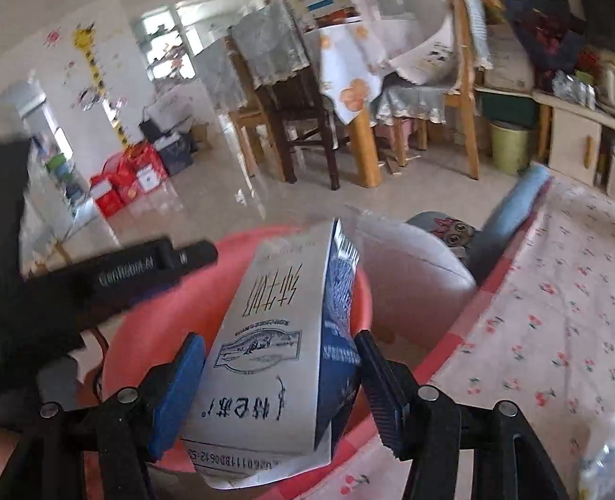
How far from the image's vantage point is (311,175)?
1.619m

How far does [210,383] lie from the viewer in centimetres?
9.8

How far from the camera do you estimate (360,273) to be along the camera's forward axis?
0.657 feet

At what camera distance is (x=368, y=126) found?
3.913ft

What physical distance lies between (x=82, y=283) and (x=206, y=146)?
134.74 inches

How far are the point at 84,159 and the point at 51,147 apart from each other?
59.9cm

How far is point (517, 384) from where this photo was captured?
14.9 centimetres

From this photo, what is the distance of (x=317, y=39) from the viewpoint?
0.938 meters

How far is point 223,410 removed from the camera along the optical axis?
89 mm

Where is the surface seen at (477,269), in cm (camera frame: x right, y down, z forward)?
(19.7, 2.0, 29.6)

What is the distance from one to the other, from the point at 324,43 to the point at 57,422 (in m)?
1.243

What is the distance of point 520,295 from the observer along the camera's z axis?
0.669ft

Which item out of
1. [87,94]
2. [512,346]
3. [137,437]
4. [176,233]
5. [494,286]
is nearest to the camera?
[137,437]

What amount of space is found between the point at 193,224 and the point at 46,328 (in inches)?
65.24

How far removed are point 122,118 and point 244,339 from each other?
10.463 ft

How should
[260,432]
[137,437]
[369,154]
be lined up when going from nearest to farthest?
[137,437], [260,432], [369,154]

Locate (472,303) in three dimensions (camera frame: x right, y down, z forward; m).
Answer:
(0.144, 0.044, 0.220)

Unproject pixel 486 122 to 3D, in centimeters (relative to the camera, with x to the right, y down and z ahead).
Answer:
(93.4, -65.8, 118.8)

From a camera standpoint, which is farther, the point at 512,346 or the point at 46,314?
the point at 512,346

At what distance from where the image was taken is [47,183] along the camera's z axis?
88.47 inches

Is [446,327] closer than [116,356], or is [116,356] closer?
[116,356]

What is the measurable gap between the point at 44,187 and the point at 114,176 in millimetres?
1121

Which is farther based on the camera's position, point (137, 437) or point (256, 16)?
point (256, 16)
